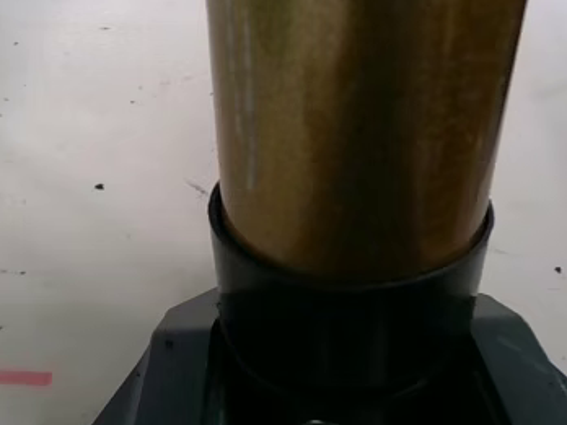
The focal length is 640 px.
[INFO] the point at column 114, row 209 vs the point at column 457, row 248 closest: point at column 457, row 248
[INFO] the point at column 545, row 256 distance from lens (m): 0.126
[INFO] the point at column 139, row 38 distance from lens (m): 0.172
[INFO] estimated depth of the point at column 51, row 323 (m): 0.107
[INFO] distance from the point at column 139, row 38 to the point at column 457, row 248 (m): 0.132
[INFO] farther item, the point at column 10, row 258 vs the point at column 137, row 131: point at column 137, row 131
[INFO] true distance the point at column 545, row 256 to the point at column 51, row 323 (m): 0.093
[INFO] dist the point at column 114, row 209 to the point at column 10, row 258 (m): 0.022
